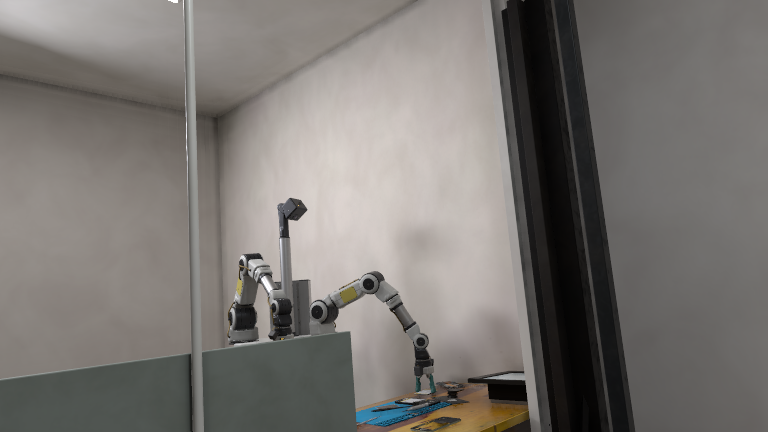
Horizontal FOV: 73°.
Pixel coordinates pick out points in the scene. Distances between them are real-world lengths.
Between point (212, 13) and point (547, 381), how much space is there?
224.1cm

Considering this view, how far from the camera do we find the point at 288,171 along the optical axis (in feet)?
10.832

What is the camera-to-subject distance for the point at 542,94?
1682 mm

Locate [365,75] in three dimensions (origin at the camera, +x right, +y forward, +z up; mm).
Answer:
(-101, 2847, 765)

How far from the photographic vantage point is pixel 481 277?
2259 millimetres

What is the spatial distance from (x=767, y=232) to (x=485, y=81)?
3.936ft

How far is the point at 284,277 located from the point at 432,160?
88.6cm

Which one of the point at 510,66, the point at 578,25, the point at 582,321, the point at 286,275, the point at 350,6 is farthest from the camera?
the point at 350,6

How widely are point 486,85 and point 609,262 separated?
3.913 ft

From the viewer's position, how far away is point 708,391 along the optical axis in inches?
65.06

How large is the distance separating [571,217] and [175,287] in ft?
9.275

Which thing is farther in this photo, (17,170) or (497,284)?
(17,170)

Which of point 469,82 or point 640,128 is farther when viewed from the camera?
point 469,82

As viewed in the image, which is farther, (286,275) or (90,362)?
(90,362)

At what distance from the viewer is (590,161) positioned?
1351 mm

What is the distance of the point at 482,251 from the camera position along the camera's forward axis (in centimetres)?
226.3

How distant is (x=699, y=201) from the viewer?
5.573 ft

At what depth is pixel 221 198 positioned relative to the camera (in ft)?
12.727

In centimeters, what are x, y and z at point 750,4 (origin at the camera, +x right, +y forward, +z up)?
(114.2, 163.0, 65.9)

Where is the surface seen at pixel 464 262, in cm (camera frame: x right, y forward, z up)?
(35.8, 232.6, -20.7)

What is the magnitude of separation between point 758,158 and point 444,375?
1.469 metres

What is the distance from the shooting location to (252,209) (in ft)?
11.721

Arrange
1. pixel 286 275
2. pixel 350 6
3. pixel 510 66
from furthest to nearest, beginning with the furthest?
pixel 350 6, pixel 286 275, pixel 510 66
